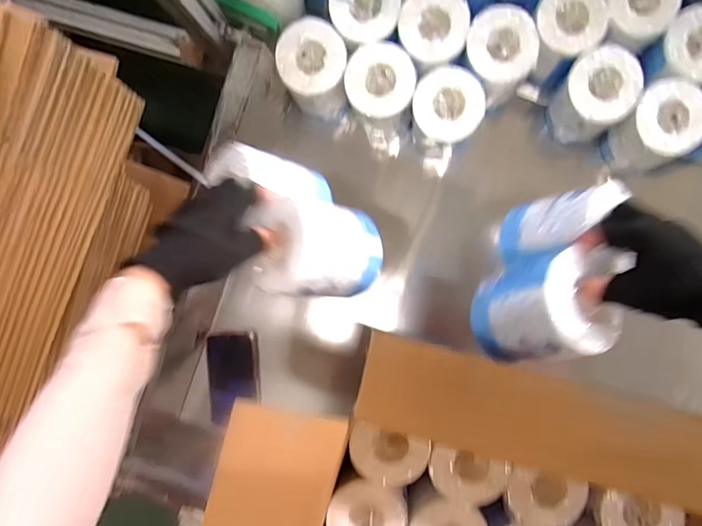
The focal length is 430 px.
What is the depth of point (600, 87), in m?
0.581
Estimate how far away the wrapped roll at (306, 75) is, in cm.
63.0
